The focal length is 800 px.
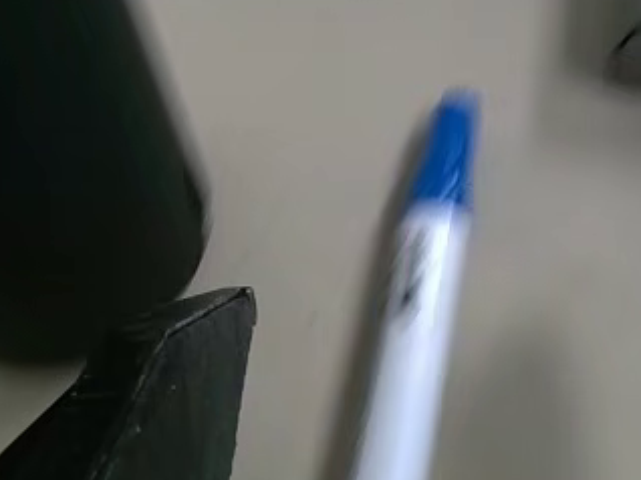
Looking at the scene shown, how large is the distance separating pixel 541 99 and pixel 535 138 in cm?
1.1

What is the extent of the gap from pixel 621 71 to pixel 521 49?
0.084ft

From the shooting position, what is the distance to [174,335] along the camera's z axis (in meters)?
0.081

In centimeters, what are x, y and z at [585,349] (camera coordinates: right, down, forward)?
(5.2, 2.2, 15.2)

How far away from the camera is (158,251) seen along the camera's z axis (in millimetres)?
156

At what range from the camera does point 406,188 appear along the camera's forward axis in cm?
17.6

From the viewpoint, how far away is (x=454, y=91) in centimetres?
18.7

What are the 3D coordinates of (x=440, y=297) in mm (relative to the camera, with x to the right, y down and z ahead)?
(22, 11, 148)

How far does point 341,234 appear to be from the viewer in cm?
17.3

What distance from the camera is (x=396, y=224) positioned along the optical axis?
17.2cm

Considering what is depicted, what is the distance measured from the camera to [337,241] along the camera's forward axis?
0.172m

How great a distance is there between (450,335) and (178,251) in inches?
2.21

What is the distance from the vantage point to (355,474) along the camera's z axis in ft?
0.448

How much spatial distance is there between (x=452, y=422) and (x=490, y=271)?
0.033 meters

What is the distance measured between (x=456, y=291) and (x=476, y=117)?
45 mm

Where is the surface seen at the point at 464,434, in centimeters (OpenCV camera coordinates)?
(2.7, 3.7, 14.9)

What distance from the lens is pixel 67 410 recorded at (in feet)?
0.236

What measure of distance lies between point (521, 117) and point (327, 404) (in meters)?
0.080
